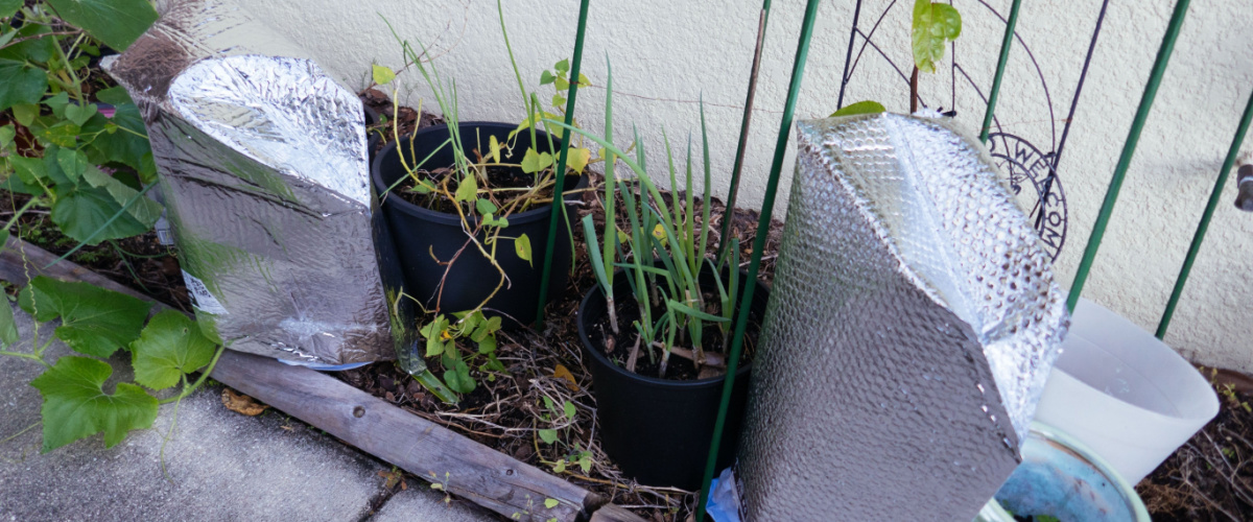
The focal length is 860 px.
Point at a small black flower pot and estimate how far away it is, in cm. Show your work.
Pixel: (447, 232)
Endpoints: (389, 144), (535, 314)
Apparent span = sqrt((535 - 389)^2 + (314 - 144)^2) = 224 px
Actual span ≈ 30.6 cm
Distance from the camera = focal length * actual span / apparent span = 860 * 30.6 / 224 = 117.5 cm
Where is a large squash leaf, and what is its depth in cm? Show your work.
Pixel: (86, 314)
Endpoints: (21, 294), (139, 329)
Apparent span = sqrt((139 - 21)^2 + (329 - 294)^2) = 123 px
Actual span ≈ 16.3 cm
Distance from the camera = focal length * actual span / apparent span = 860 * 16.3 / 123 = 114.0 cm
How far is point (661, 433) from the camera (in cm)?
99.2
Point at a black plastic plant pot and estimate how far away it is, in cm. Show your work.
Pixel: (659, 406)
Endpoints: (584, 298), (702, 473)
Apparent span = sqrt((702 - 584)^2 + (473 - 298)^2) = 211 px
Actual span ≈ 24.6 cm
Distance from the camera = focal length * actual span / apparent span = 860 * 24.6 / 211 = 100.3 cm
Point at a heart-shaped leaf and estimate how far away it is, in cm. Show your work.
Pixel: (89, 403)
Endpoints: (30, 384), (156, 414)
Apparent span = sqrt((156 - 30)^2 + (414 - 384)^2) = 130 px
Actual span ≈ 15.8 cm
Distance from the camera = focal length * actual span / apparent span = 860 * 15.8 / 130 = 104.5 cm
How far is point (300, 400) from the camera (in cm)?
114.0
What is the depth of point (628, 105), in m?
1.425
